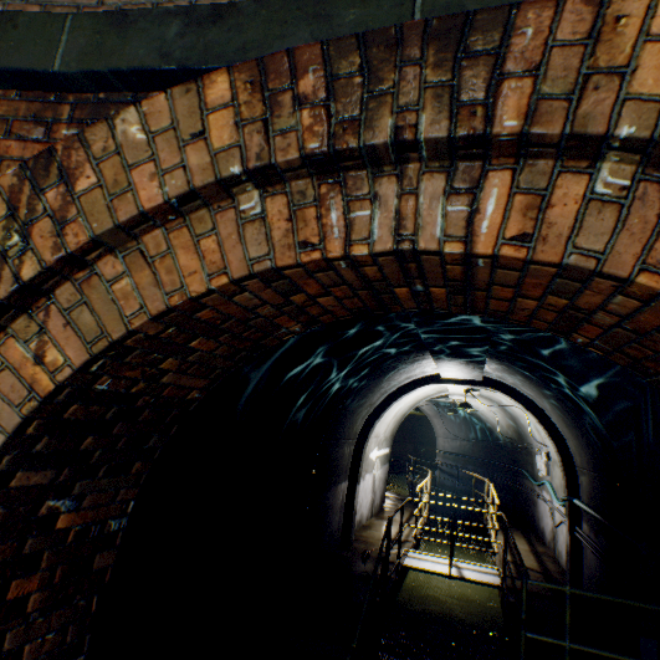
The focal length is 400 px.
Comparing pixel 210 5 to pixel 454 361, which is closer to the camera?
pixel 210 5

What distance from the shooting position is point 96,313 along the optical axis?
1511 mm

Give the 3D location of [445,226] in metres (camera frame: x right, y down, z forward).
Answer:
(0.36, -0.32, 1.24)

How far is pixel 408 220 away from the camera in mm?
1286

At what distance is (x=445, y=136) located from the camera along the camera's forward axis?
1.16m

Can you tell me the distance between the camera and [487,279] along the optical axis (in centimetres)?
138

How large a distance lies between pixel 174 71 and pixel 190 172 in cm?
47

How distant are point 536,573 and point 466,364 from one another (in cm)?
490

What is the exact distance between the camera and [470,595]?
8.64 meters

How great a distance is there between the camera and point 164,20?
1606 millimetres

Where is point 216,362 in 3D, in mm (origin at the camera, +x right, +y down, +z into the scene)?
(-560, 166, 2008)

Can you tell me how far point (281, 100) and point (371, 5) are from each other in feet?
1.44

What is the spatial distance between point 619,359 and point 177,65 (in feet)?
6.69

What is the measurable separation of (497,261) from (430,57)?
64 cm

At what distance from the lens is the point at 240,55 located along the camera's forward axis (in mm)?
1490

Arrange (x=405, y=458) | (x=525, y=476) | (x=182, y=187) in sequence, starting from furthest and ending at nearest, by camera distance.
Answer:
(x=405, y=458)
(x=525, y=476)
(x=182, y=187)

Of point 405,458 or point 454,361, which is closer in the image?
point 454,361

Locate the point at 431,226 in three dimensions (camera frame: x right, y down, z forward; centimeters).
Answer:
(32, -32, 125)

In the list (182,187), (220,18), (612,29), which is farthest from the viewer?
(220,18)

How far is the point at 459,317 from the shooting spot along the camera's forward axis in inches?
151

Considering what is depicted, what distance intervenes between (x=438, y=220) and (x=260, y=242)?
2.01 ft

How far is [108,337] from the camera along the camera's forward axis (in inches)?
58.7

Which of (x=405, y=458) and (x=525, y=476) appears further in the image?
(x=405, y=458)
